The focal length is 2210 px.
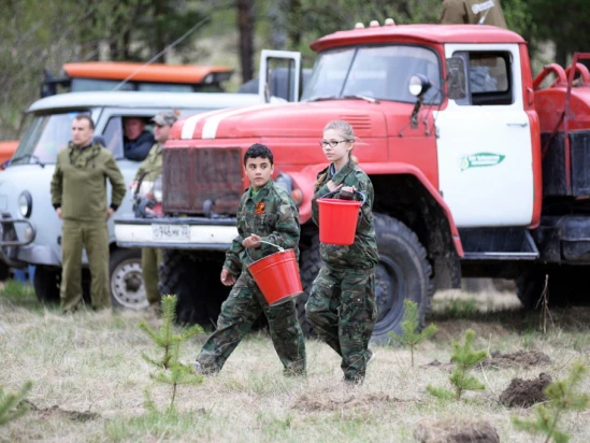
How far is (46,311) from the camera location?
1990 centimetres

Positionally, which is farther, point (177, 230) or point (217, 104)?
point (217, 104)

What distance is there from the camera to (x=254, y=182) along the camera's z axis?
1306 cm

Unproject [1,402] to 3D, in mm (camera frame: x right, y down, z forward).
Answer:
(-1247, 770, 9418)

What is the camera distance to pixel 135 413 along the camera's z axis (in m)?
11.3

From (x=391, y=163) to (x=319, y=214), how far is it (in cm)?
488

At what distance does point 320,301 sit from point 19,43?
23.2 metres

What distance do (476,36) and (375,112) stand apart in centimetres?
132

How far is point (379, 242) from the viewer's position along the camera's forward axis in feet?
55.6

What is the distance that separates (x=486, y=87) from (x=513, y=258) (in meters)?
1.43

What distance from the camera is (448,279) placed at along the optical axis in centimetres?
1800

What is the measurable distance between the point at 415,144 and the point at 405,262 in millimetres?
935

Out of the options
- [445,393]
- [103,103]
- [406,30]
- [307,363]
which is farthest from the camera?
[103,103]

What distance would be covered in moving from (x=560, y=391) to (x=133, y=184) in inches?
412

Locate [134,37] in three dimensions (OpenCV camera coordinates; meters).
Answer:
(-3.49, -4.02, 48.29)

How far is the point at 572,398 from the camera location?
9.63m

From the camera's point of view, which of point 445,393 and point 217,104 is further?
point 217,104

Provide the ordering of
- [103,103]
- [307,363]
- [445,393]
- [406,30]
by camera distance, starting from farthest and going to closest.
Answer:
[103,103] > [406,30] > [307,363] > [445,393]

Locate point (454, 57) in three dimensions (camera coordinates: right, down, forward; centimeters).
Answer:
(127, -131, 1771)

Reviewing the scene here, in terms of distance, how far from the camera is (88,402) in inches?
471

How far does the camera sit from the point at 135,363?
14.8 metres

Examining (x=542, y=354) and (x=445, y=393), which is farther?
(x=542, y=354)

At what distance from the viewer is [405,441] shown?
10.3m
